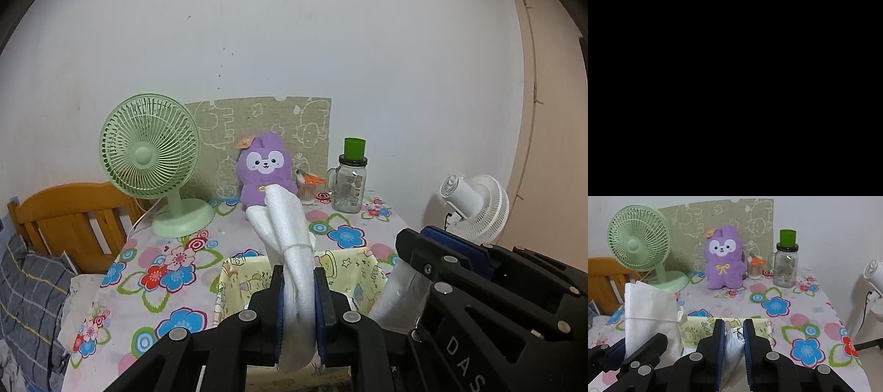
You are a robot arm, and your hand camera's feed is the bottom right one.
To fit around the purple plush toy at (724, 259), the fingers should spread 125 mm.
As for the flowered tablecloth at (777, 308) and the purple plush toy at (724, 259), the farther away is the purple plush toy.
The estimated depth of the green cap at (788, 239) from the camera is 473 mm.
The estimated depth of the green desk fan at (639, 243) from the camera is 412 mm.
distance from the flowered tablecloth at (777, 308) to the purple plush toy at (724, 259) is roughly 230 mm
